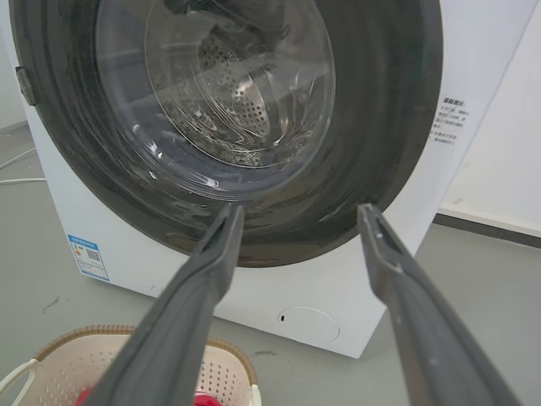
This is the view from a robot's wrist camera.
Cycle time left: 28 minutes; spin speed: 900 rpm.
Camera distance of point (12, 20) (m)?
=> 0.357 meters
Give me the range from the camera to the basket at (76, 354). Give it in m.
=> 0.446 meters
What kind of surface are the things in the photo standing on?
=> They are standing on a plain grey floor.
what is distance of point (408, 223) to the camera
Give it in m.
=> 0.366 meters
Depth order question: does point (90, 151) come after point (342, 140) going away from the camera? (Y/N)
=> Y
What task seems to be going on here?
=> The robot seems to be doing laundry, moving clothes between a basket and a washing machine.
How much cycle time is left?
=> 28 minutes
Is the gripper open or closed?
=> It is open.
